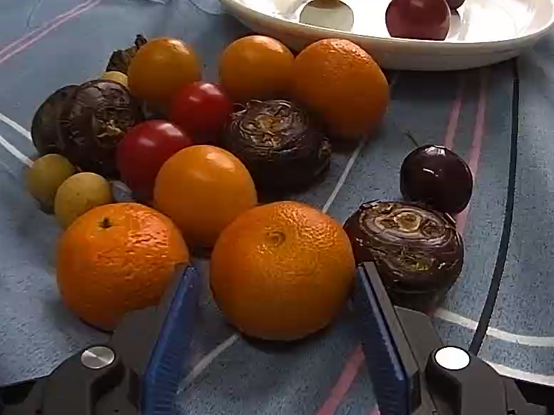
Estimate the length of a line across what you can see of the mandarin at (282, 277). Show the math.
True span ≈ 4.1 cm
Opposite edges: (282, 201), (282, 341)
Apparent span = 341 - 201 = 140 px
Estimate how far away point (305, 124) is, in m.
0.18
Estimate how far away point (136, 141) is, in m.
0.17
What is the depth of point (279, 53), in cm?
20.6
